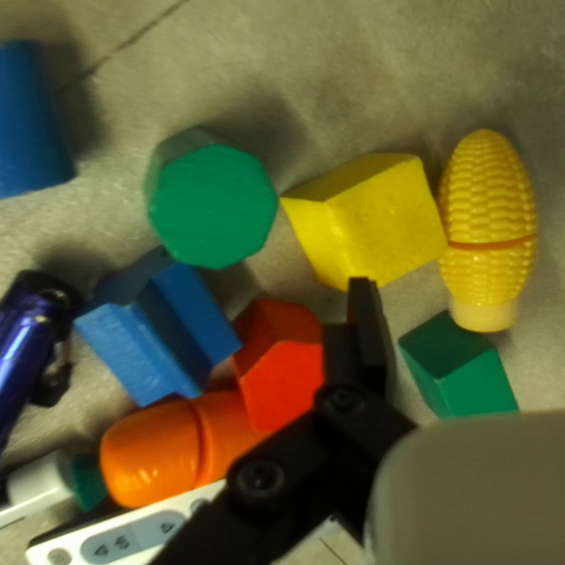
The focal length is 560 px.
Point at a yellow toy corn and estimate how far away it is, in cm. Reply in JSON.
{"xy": [486, 196], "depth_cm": 19.9}
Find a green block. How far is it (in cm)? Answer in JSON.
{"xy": [211, 193], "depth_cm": 16.3}
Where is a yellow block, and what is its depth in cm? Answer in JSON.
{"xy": [364, 214], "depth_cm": 19.3}
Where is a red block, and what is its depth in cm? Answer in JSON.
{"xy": [277, 360], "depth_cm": 18.9}
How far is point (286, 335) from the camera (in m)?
0.193
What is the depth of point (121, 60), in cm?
18.1
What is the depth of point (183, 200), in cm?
16.1
